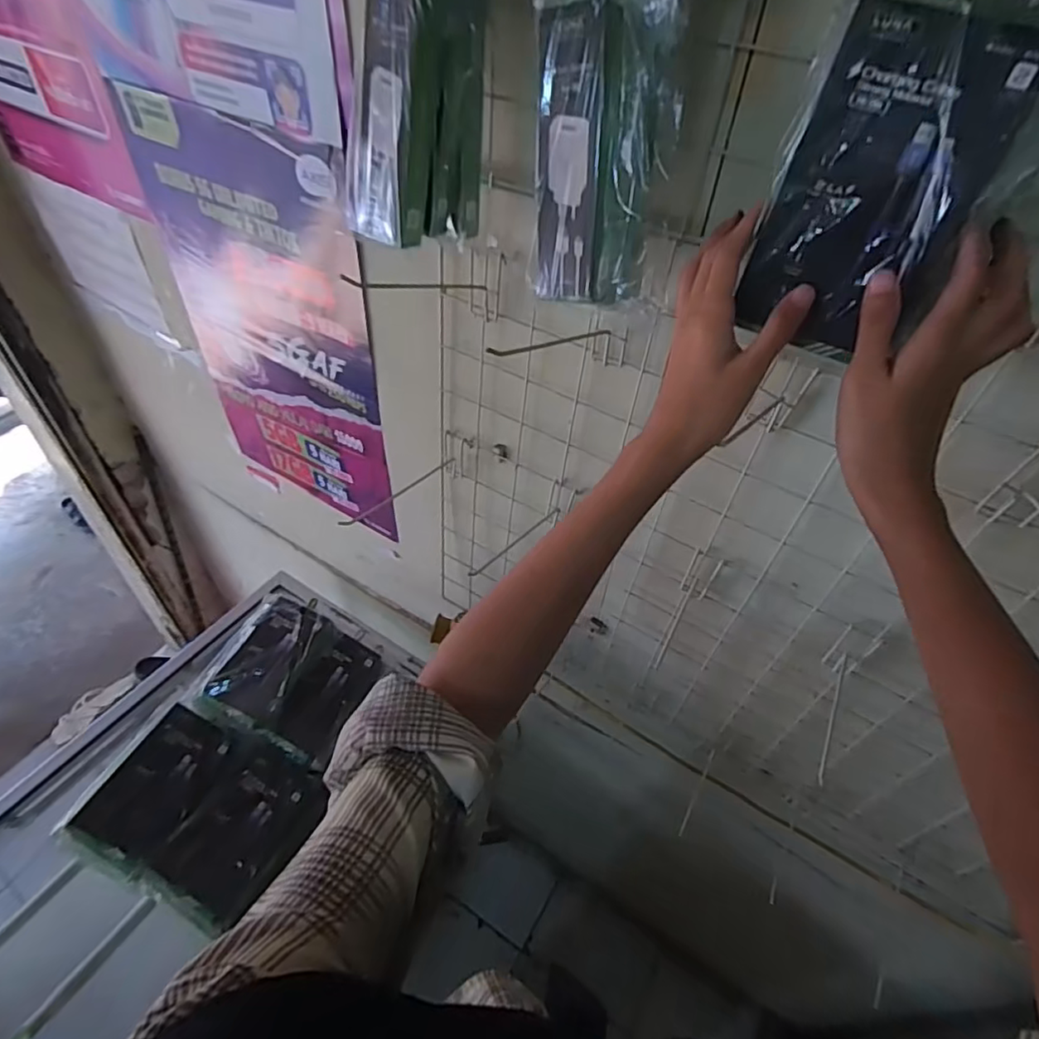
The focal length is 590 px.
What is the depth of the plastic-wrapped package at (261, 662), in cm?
75.7
